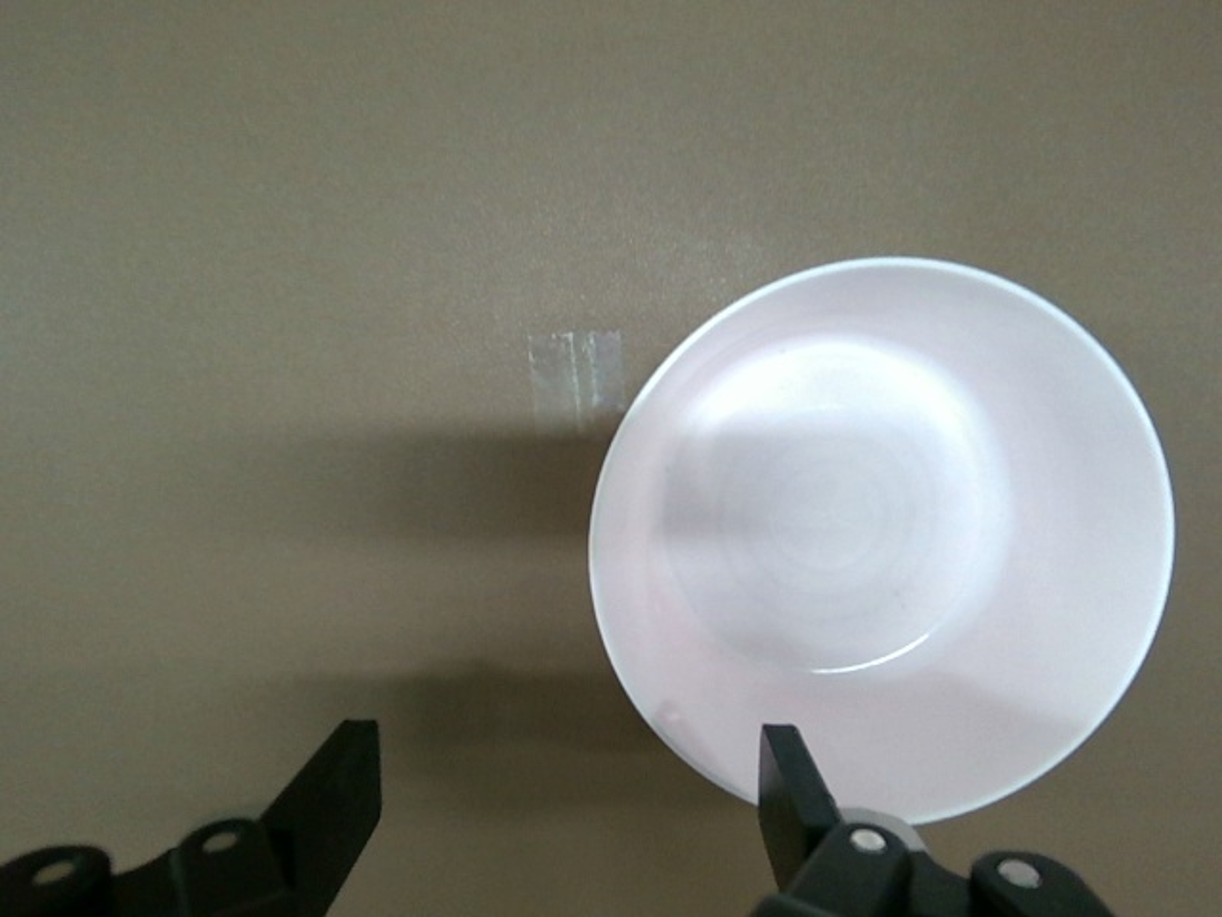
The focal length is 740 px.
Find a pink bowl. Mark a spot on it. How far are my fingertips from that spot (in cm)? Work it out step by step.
Where the fingertips would meet: at (570, 746), depth: about 16.4 cm
Pink bowl: at (879, 537), depth: about 18.9 cm
Ahead = object depth - fingertip depth = 18.9 - 16.4 = 2.5 cm
Right of the fingertips: about 7.7 cm
Down from the fingertips: about -4.4 cm
Straight-line distance = sqrt(ahead^2 + right^2 + down^2) = sqrt(2.5^2 + 7.7^2 + (-4.4)^2) = 9.2 cm
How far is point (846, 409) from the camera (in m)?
0.18
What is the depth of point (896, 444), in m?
0.19
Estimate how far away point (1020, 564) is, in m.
0.18
